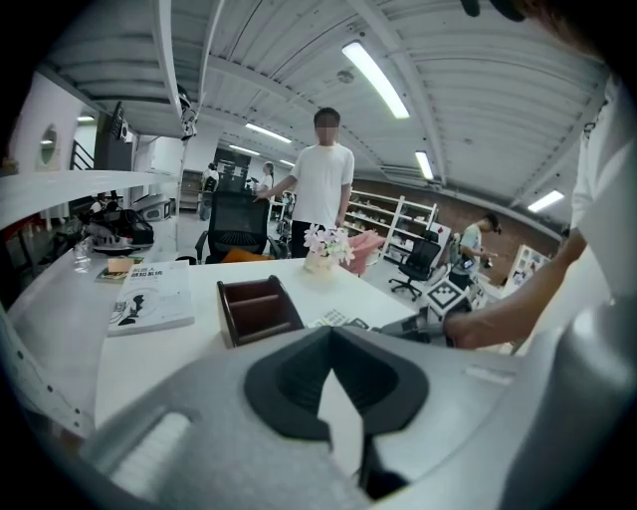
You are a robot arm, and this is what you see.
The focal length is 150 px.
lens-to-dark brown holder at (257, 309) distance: 0.21 m
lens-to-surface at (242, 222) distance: 1.18 m
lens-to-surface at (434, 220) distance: 3.63 m
